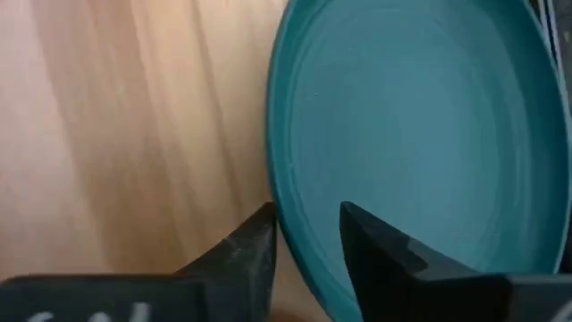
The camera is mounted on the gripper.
what is distance of point (293, 50) to the camera
Round it. Don't use digits.
Answer:
twelve centimetres
What's the distance from my viewpoint to point (458, 92)? Round it. Don't use digits.
Answer:
fifteen centimetres
Is point (88, 89) farther from the camera than point (527, 73), or is it the other way around?
Answer:
point (527, 73)
camera to point (23, 49) distance pls
Round it. Don't use digits.
Answer:
nine centimetres
Is point (338, 87) at less than 8 centimetres from the camera? Yes or no?
Answer:
no
Please report the distance between the lens and point (26, 173). Round it. Don't use digits.
Answer:
nine centimetres
How far apart, point to point, are point (23, 49) and point (338, 87)? Round it. Don't use digits.
Answer:
eleven centimetres
